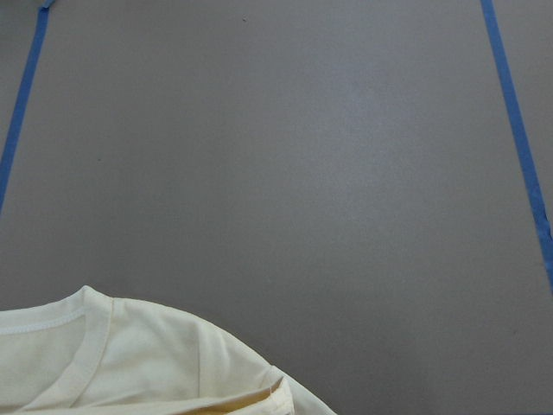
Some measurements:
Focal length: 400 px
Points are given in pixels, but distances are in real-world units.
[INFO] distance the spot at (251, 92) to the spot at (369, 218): 14.2 cm
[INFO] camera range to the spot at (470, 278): 27.0 cm
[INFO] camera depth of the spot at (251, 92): 33.0 cm
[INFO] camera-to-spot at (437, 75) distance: 32.9 cm
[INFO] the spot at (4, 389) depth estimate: 25.3 cm
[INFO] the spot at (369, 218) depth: 28.8 cm
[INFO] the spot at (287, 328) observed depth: 26.3 cm
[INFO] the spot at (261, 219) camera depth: 29.0 cm
